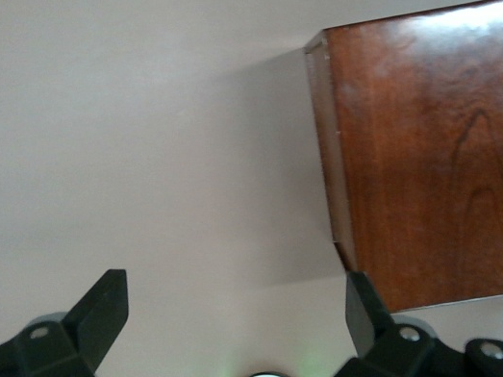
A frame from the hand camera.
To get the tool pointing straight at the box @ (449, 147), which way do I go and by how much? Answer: 22.2 cm right / 4.3 cm up.
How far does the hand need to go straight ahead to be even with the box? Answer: Approx. 25.5 cm.
